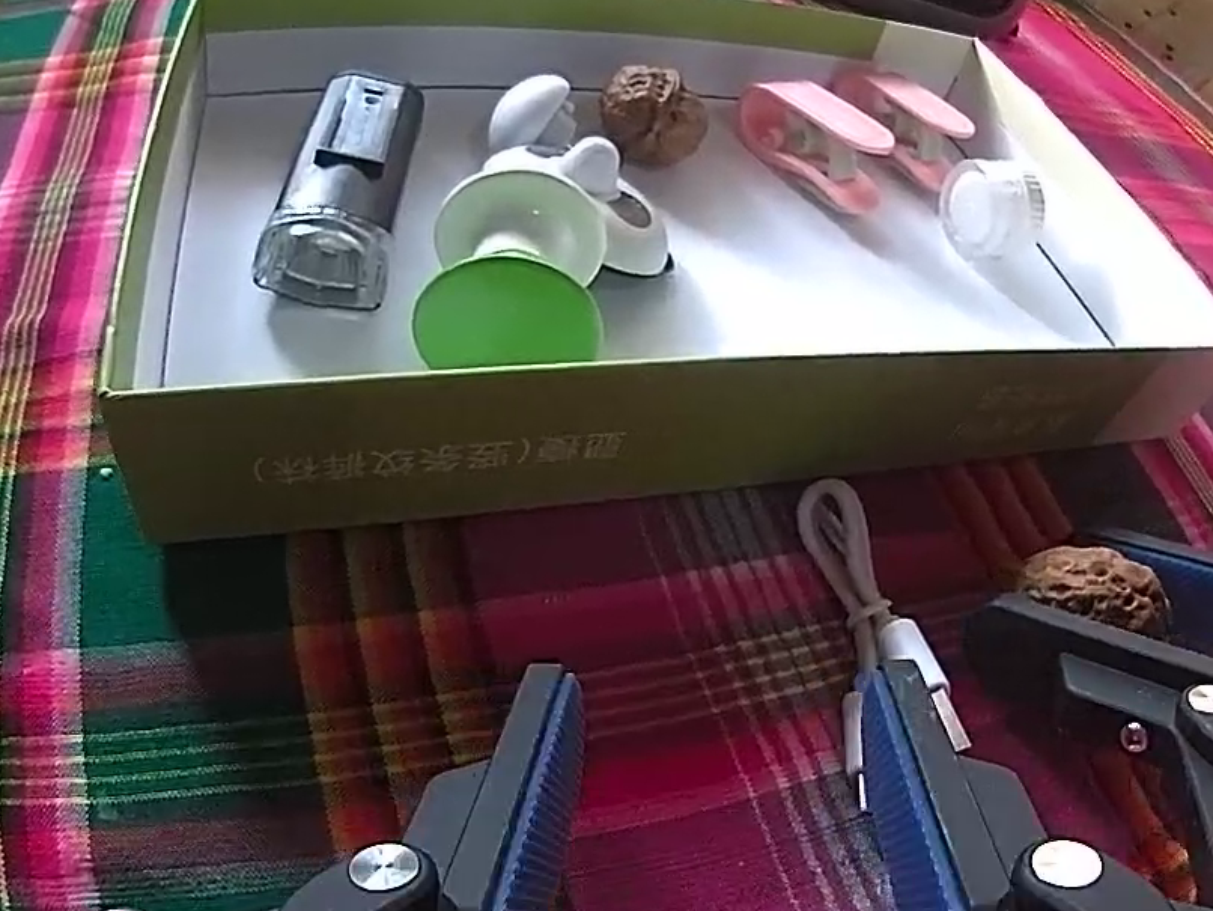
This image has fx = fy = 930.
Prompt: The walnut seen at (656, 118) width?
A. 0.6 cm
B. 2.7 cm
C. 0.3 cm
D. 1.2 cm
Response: B

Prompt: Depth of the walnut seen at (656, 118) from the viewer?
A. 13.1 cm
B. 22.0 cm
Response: B

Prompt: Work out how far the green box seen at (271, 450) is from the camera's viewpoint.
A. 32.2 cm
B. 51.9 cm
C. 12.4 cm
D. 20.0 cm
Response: C

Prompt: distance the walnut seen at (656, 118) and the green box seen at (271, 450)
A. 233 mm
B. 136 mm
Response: B

